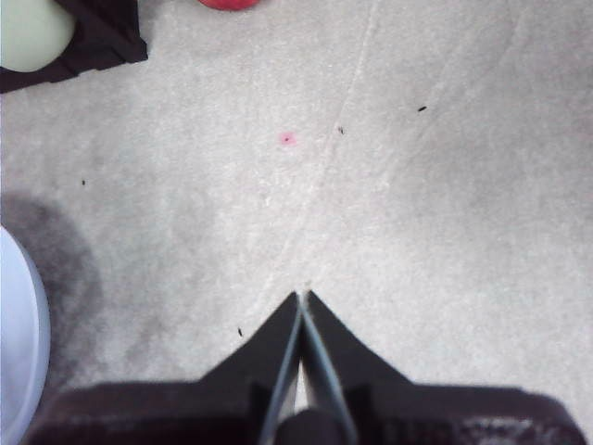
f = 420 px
You're trying to reach the pale green plate @ (x=32, y=31). Move left or right?
Answer: To bring the tool in line with the pale green plate @ (x=32, y=31), nudge it left.
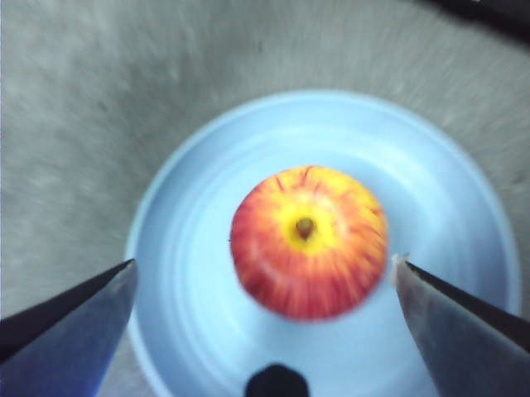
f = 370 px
You're trying to reach the apple @ (x=308, y=240). Move left or right?
Answer: To bring the tool in line with the apple @ (x=308, y=240), nudge it right.
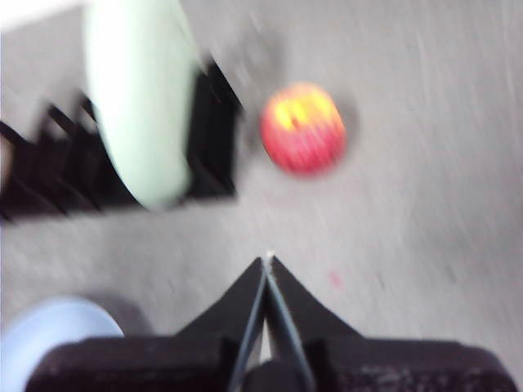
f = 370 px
You're trying to reach the plate rack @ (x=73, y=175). Move left or right?
Answer: To bring the tool in line with the plate rack, nudge it left.
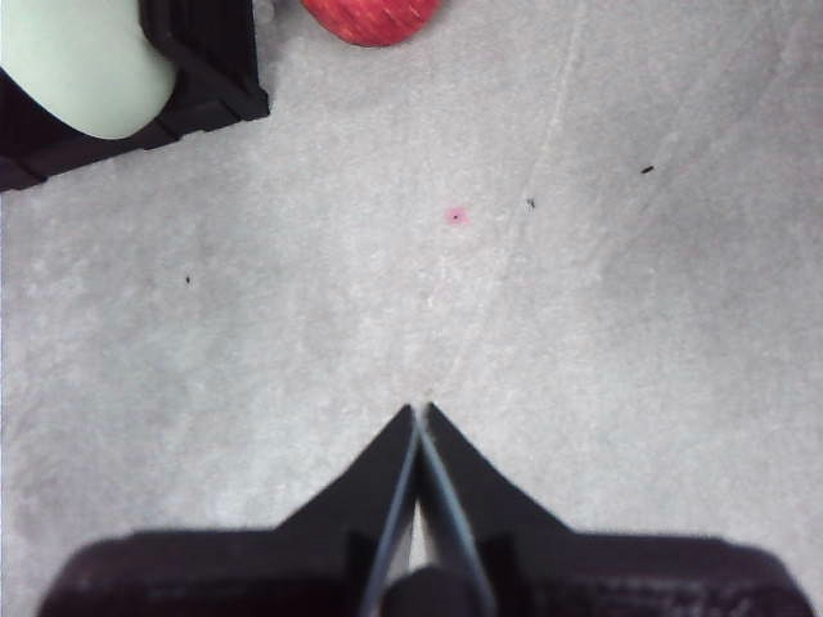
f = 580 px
You're trying to reach the pale green plate @ (x=77, y=66). Move left or right?
Answer: To bring the tool in line with the pale green plate @ (x=77, y=66), nudge it left.
